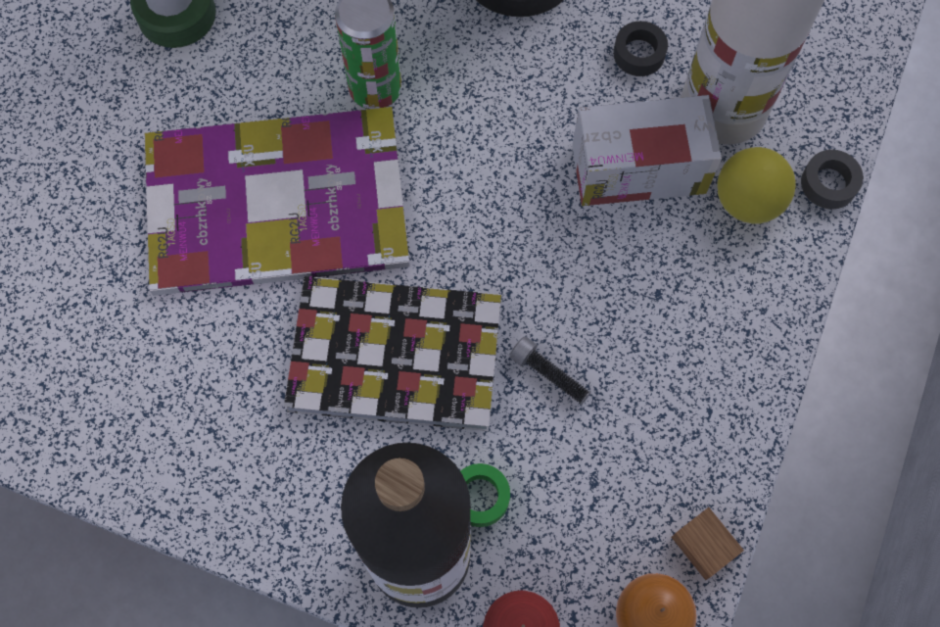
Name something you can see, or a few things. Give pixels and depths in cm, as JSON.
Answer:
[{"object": "book", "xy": [273, 201], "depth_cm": 111.4}]

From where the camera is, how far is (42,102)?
116.4cm

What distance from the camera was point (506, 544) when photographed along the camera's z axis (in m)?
1.02

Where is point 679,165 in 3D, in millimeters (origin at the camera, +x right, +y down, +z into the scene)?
(189, -134, 1064)

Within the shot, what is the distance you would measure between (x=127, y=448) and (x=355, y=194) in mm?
312

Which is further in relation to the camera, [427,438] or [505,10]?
[505,10]

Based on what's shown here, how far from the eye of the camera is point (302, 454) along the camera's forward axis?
3.427ft

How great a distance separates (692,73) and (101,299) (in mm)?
591

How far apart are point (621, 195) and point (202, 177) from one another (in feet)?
1.31

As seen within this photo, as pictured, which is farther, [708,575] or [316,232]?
[316,232]

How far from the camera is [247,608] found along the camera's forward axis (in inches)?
64.52

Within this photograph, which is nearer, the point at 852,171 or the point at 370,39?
the point at 370,39

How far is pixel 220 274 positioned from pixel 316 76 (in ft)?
0.76

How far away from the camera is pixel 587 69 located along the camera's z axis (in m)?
1.18

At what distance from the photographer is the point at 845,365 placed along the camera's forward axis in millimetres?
1760

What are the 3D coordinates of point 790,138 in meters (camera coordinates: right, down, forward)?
(0.314, -0.171, 1.151)

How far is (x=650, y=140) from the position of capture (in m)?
1.07

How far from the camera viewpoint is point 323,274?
1097mm
